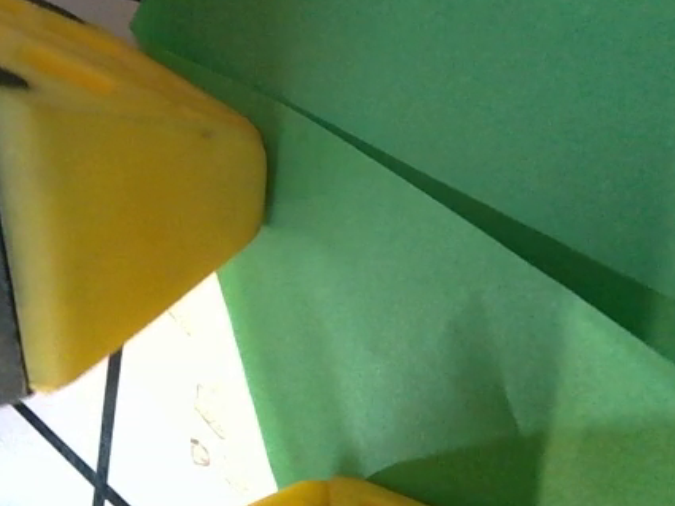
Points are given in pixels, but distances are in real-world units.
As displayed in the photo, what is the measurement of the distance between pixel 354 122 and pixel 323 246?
0.017 meters

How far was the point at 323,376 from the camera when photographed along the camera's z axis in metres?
0.089

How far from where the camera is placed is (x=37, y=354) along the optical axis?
6.7 centimetres

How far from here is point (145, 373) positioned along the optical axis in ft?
0.384

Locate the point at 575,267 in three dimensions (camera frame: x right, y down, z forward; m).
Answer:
(0.025, 0.002, 0.067)

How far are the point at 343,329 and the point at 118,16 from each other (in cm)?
6.8

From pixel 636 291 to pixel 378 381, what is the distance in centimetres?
3.4

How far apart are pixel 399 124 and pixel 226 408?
0.057 meters

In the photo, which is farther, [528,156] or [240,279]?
[240,279]

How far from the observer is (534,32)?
68 mm

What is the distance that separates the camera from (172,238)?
0.076m

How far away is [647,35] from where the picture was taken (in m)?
0.062

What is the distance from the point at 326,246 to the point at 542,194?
0.029 m

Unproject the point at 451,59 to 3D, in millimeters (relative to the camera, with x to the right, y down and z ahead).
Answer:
(13, -22, 73)

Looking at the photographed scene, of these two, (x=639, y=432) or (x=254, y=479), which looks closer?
(x=639, y=432)

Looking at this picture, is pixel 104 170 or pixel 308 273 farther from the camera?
pixel 308 273

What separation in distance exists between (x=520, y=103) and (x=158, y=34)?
0.062m

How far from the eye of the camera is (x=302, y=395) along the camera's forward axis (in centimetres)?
9.2

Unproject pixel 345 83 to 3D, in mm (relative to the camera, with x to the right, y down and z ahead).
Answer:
(1, -22, 82)

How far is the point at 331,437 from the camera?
8.9cm

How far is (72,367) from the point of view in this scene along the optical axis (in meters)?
0.070
